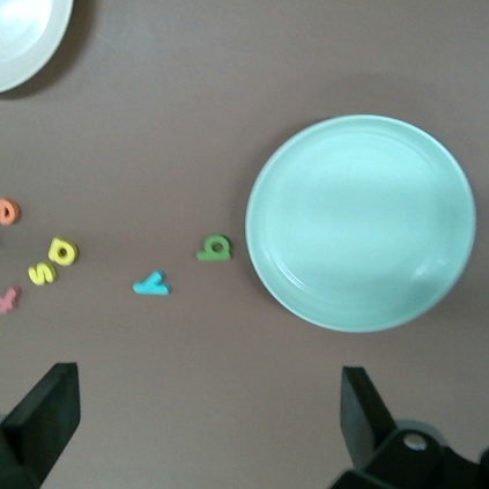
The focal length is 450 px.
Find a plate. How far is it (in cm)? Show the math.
Pixel: (362, 216)
Endpoints: (246, 223), (474, 223)
Apparent size = 474 - 246 = 228 px
Actual size ≈ 19.9 cm
Depth = focal length · actual size / apparent size = 450 · 19.9 / 228 = 39.3 cm
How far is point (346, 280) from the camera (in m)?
0.432
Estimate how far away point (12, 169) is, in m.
0.443
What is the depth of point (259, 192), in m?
0.399
